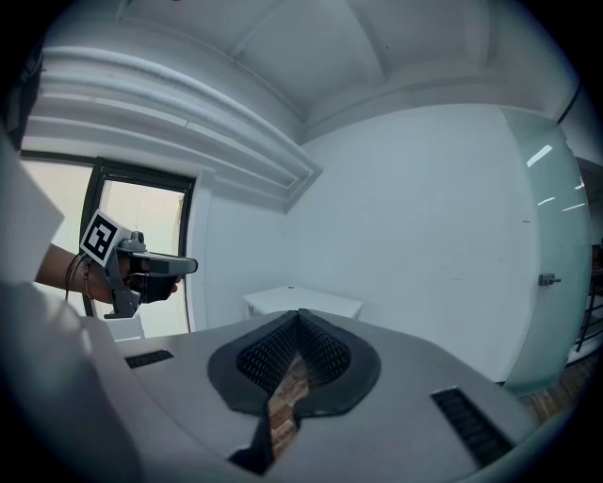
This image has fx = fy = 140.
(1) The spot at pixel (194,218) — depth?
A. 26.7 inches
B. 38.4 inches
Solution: B
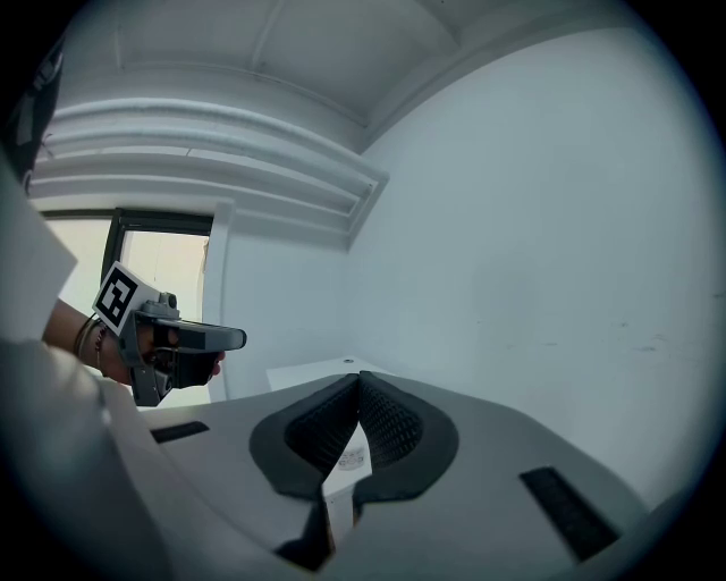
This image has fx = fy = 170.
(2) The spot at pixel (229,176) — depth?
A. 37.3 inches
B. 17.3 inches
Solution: A
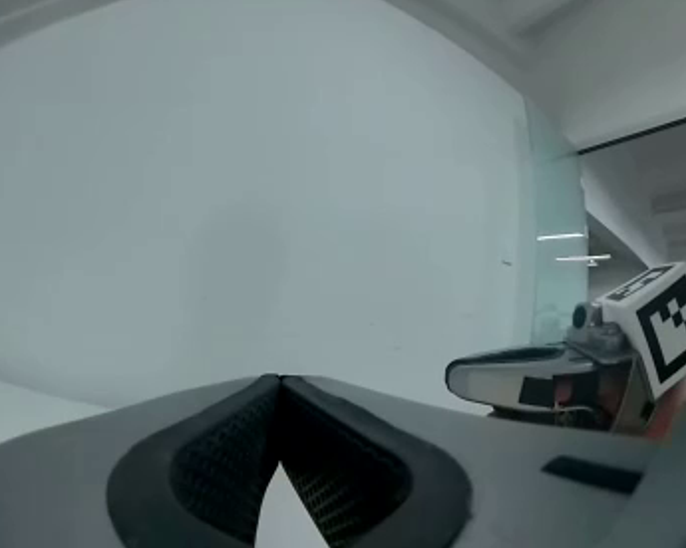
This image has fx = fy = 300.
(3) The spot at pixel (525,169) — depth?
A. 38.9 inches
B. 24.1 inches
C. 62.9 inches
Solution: C
